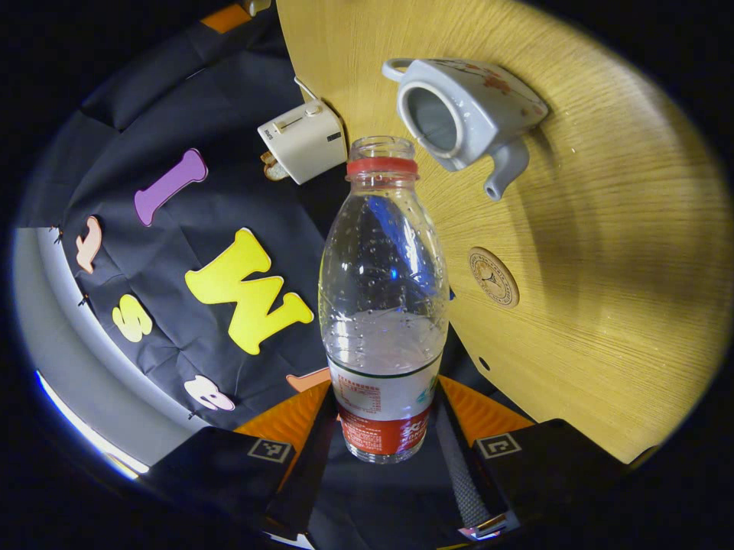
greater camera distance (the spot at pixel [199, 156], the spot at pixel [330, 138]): The spot at pixel [199, 156].
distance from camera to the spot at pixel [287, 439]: 71 mm.
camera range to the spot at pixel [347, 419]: 106 mm.
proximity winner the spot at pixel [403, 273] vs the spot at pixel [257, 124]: The spot at pixel [403, 273].
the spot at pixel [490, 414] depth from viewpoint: 80 mm.
